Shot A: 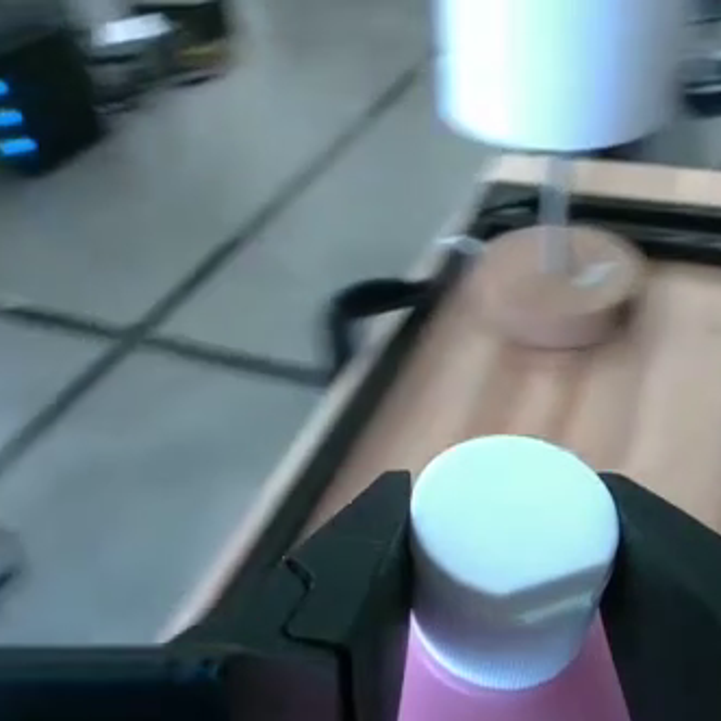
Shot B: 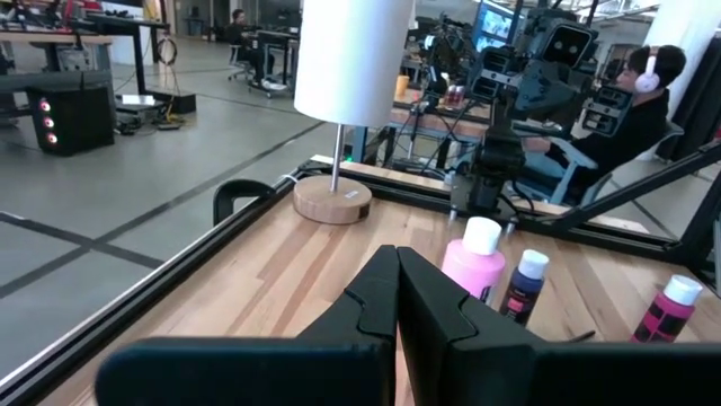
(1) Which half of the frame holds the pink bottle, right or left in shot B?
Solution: right
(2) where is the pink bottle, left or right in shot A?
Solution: right
